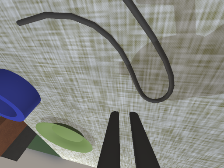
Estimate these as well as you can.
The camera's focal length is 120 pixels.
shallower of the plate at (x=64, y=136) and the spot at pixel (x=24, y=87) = The spot at pixel (x=24, y=87).
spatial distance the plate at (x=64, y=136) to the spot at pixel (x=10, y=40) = 31 centimeters.
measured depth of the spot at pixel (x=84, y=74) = 18 centimeters.
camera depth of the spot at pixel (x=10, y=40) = 18 centimeters.
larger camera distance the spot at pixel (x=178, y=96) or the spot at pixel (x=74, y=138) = The spot at pixel (x=74, y=138).
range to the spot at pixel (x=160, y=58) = 14 centimeters.
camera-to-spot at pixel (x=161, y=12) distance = 11 centimeters.
